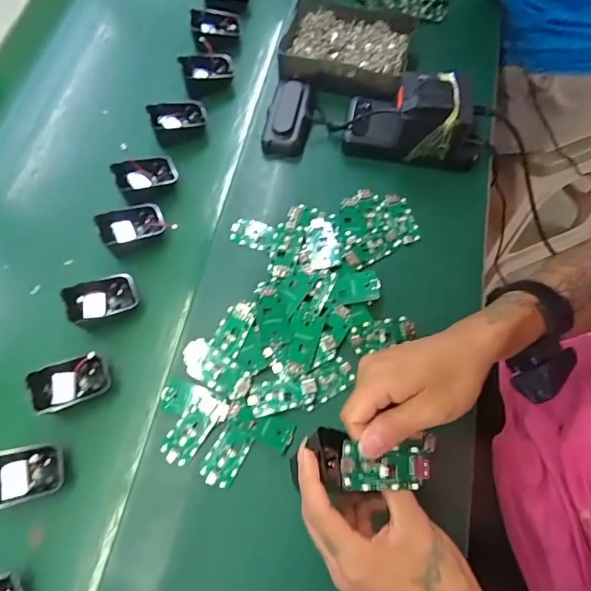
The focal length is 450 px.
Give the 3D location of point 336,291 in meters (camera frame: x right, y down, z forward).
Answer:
(0.042, -0.004, 0.471)

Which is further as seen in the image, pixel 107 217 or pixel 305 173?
pixel 305 173

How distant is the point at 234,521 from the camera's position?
1.326ft

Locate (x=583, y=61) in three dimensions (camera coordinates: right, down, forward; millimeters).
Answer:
(446, -362, 721)

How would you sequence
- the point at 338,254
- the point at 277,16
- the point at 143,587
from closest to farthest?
the point at 143,587, the point at 338,254, the point at 277,16

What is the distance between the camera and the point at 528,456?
0.468m

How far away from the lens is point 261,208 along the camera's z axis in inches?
20.52

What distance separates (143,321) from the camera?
49.7cm

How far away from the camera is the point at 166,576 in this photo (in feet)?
1.268

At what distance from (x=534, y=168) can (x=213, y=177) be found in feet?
2.169

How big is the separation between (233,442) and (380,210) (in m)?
0.298

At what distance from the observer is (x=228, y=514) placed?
0.405 metres

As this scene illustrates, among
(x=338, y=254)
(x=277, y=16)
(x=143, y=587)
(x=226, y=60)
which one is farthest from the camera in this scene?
(x=277, y=16)

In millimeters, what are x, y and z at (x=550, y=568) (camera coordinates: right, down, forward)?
(242, 259, 433)

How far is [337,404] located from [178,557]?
195mm

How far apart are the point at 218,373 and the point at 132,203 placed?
227 mm

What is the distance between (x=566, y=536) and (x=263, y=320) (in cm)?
35.0

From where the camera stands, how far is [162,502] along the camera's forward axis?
1.310 feet

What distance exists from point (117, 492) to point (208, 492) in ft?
0.282

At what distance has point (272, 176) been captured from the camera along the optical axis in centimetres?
54.5

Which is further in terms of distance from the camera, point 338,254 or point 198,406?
point 338,254

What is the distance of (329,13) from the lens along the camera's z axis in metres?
0.608
